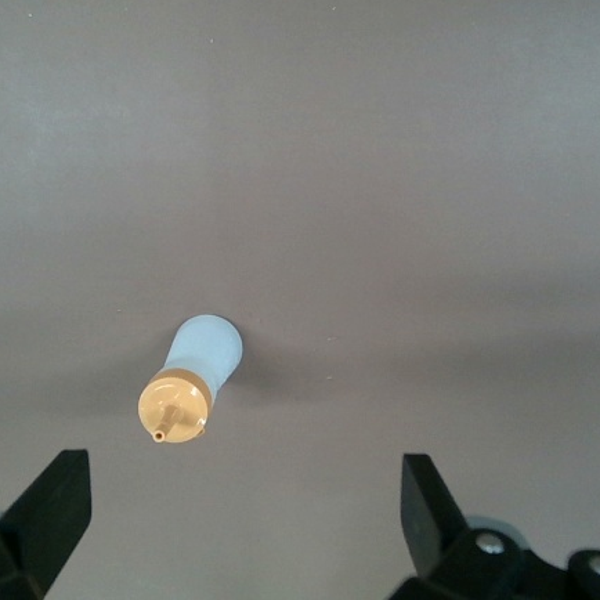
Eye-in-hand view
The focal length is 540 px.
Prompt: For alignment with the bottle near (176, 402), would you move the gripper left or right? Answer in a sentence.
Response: To line up with the bottle near (176, 402), the gripper must shift left.

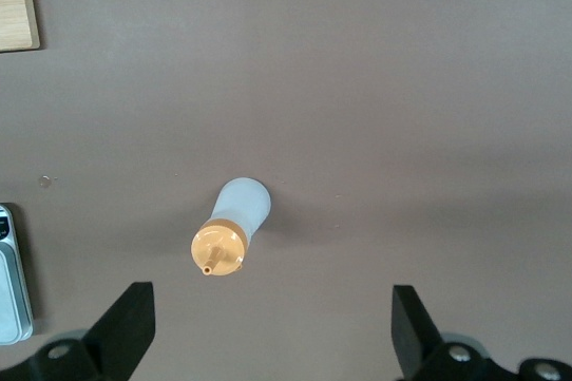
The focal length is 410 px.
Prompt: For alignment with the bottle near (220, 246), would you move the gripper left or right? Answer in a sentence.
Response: To line up with the bottle near (220, 246), the gripper must shift left.

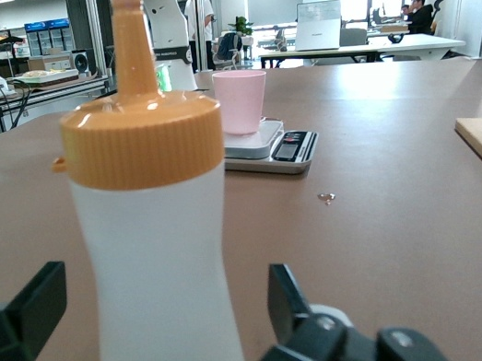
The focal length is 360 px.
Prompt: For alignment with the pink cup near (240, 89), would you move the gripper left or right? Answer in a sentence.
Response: To line up with the pink cup near (240, 89), the gripper must shift right.

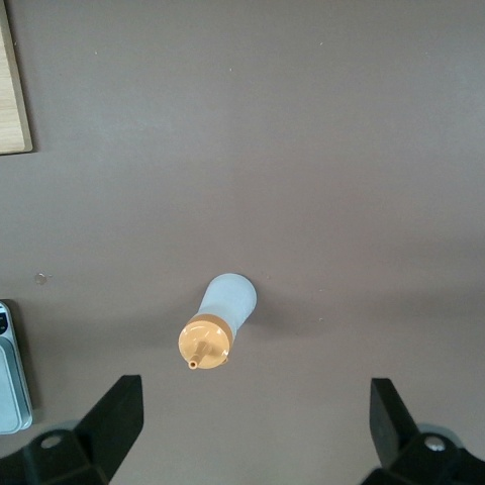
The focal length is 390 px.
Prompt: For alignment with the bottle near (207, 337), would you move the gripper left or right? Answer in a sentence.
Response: To line up with the bottle near (207, 337), the gripper must shift left.

